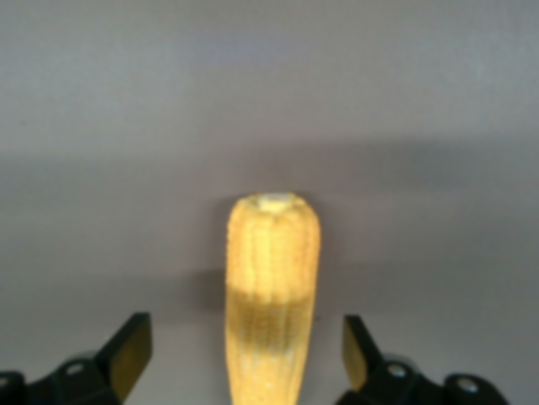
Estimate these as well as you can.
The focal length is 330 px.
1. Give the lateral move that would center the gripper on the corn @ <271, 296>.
right: 0.011 m
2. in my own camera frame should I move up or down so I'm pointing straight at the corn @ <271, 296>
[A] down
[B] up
B
